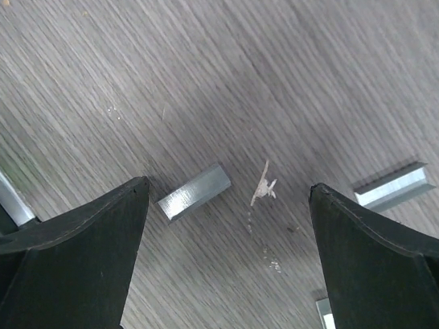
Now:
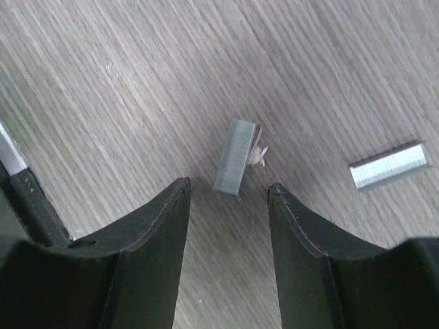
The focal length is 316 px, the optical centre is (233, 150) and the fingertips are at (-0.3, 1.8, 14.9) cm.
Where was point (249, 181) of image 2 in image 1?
[259, 213]
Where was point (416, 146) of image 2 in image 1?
[418, 169]
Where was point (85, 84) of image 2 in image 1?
[86, 129]
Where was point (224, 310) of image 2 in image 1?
out of view
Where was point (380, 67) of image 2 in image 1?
[379, 94]
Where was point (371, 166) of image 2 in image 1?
[376, 189]
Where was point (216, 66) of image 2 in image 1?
[218, 102]
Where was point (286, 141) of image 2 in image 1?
[292, 171]
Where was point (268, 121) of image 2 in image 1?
[274, 154]
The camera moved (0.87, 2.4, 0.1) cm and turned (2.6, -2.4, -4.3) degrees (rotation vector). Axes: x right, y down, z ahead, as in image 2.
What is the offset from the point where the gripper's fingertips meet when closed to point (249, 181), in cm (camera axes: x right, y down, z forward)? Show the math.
Same point in image 1: (259, 213)
Lens distortion: small
Without the rotation = (259, 213) rotated by (-2.6, 2.4, 4.3) degrees = (267, 231)
Disparity in y = 231 - 181 = 50 px
Pixels from centre = 231 - 150 = 81 px
Depth = (focal length * move down - pixels from centre * move ahead) / disparity = (316 * 2.4 - 81 * 0.1) / 50 = (758.4 - 8.1) / 50 = 750.3 / 50 = 15.0 cm
Right of the camera = (x - centre x) * depth / focal length = (249 - 233) * 15.0 / 316 = 0.8 cm
Down from the camera = (y - centre y) * depth / focal length = (181 - 150) * 15.0 / 316 = 1.5 cm
From the fingertips = (right, down, depth) - fingertips = (0.8, 1.5, 15.0) - (-0.3, 1.8, 14.9) = (1.1, -0.3, 0.1) cm
Is that point where the fingertips would close? yes
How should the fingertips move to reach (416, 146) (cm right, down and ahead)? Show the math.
Same point in image 1: (418, 169)
Lens distortion: small
Without the rotation = (418, 169) rotated by (-2.6, 2.4, 4.3) degrees = (435, 199)
Disparity in y = 199 - 146 = 53 px
Pixels from centre = 199 - 150 = 49 px
Depth = (focal length * move down - pixels from centre * move ahead) / disparity = (316 * 2.4 - 49 * 0.1) / 53 = (758.4 - 4.9) / 53 = 753.5 / 53 = 14.2 cm
Right of the camera = (x - centre x) * depth / focal length = (416 - 233) * 14.2 / 316 = 8.2 cm
Down from the camera = (y - centre y) * depth / focal length = (146 - 150) * 14.2 / 316 = -0.2 cm
From the fingertips = (right, down, depth) - fingertips = (8.2, -0.2, 14.2) - (-0.3, 1.8, 14.9) = (8.5, -2.0, -0.7) cm
Is that point where the fingertips would close? no
